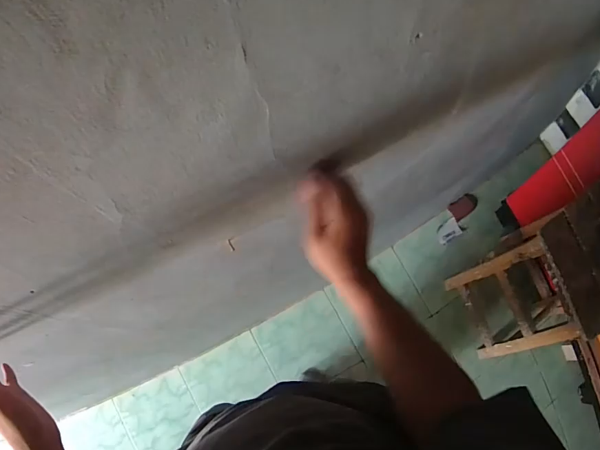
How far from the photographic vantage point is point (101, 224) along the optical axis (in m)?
0.33

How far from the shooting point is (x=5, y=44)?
144mm

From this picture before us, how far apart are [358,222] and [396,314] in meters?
0.11

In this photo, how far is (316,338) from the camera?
1428 mm

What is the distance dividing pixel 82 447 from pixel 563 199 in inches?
74.06

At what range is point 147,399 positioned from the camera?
137.7 cm

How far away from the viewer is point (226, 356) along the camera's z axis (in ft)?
4.71

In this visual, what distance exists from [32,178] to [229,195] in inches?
8.73

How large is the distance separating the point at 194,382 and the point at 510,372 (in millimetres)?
1141

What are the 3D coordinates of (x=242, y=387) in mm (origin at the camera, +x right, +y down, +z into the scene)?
(-178, 561, 1386)

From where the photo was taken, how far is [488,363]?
1349mm

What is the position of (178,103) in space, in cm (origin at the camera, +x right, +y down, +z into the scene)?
(-7.7, -8.1, 26.3)

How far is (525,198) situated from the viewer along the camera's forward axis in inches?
48.80

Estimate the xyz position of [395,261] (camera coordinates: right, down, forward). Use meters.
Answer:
(0.344, 0.127, 1.487)

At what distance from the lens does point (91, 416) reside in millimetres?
1360

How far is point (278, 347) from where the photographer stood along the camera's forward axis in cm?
143.9
